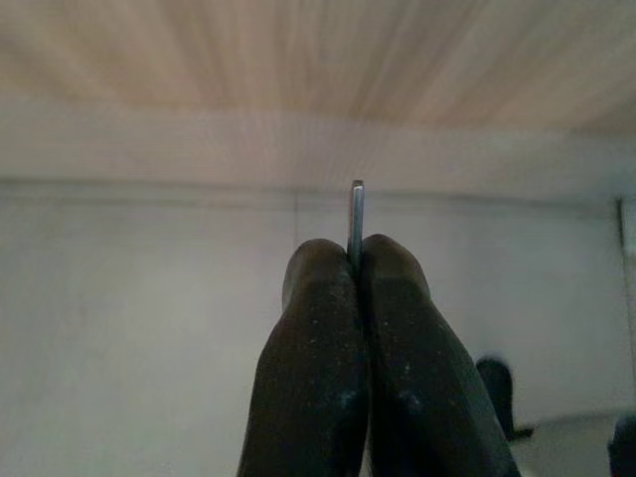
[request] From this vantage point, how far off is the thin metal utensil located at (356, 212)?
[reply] 9.0 centimeters.
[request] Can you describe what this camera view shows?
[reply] Two dark gripper fingers reach in from the bottom of the view, with a thin shiny piece held between their tips. Behind them is a plain pale surface, with a blurry wood-grain surface across the top. Some dark objects are partly visible at the lower right.
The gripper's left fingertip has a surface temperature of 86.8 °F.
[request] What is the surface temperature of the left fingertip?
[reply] 86.8 °F
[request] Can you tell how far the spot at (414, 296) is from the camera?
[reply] 7.0 centimeters.
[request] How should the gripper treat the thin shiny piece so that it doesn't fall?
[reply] Keep a firm, steady grip.
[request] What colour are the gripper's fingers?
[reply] The gripper's fingers are very dark, close to black.
